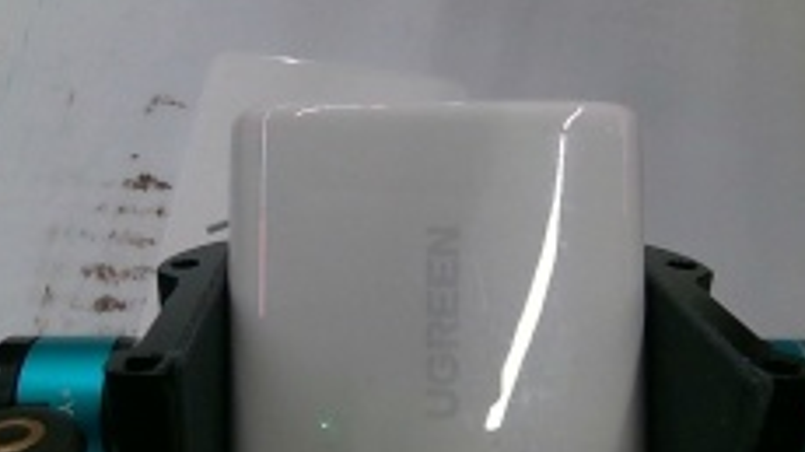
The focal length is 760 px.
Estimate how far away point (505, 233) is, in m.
0.09
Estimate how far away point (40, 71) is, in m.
0.28
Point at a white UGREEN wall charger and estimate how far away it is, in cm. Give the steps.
Pixel: (435, 218)
Edges: (232, 327), (642, 327)
Span in the image = 642 - 232 = 410 px
Real span ≈ 4.8 cm
Distance = focal length × real span / span in the image = 760 × 4.8 / 410 = 8.9 cm
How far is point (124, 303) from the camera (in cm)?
24.9
